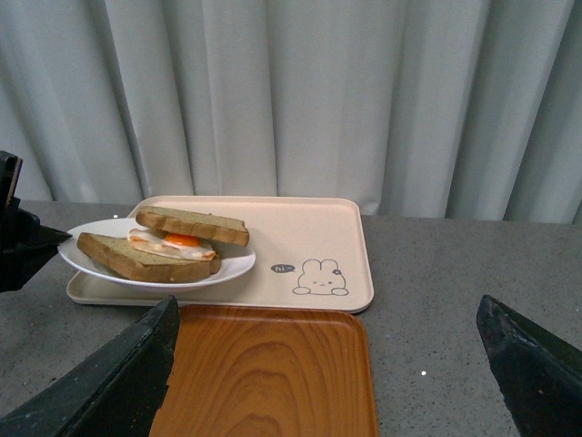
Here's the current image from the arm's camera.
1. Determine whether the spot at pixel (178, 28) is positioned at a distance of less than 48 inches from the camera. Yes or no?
yes
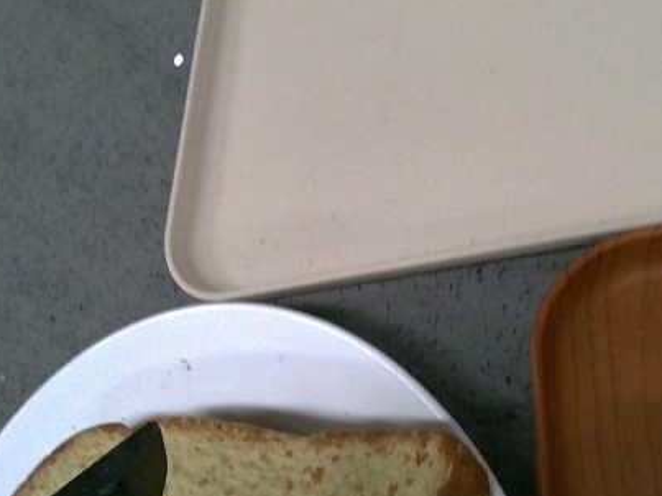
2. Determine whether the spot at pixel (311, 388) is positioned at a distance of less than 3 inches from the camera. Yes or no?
no
